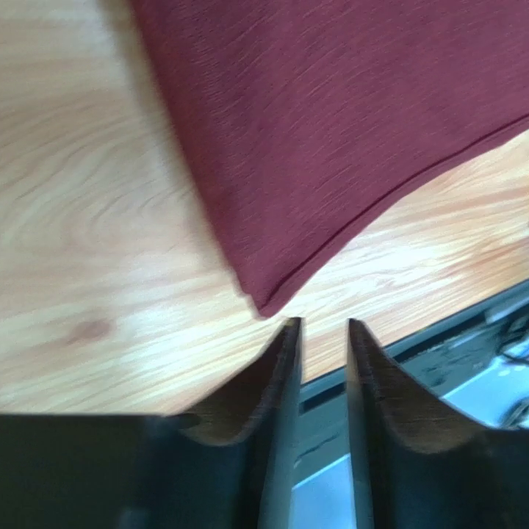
Is the cloth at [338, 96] positioned less than 15 centimeters from the arm's fingertips?
=> Yes.
